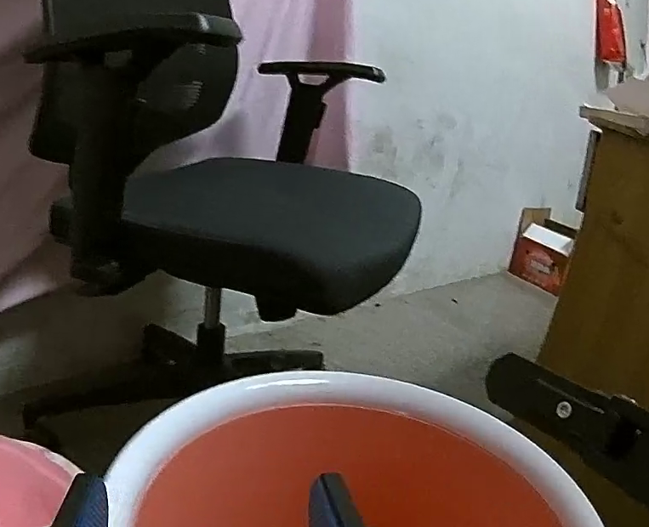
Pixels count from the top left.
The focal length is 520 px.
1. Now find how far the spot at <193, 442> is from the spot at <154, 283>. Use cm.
88.4cm
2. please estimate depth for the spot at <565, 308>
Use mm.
795mm
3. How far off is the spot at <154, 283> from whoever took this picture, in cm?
110.4cm
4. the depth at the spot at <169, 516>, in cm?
24.2cm
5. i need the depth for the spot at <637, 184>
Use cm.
68.2cm
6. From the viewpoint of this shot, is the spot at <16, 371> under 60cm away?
no
